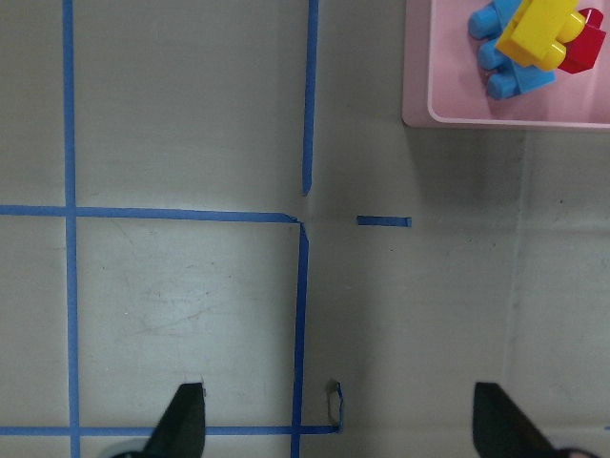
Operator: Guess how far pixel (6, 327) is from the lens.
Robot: 458 millimetres
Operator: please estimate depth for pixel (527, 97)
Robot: 473 millimetres
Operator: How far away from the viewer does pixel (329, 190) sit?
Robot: 470 millimetres
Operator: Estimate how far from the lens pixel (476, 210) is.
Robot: 485 millimetres
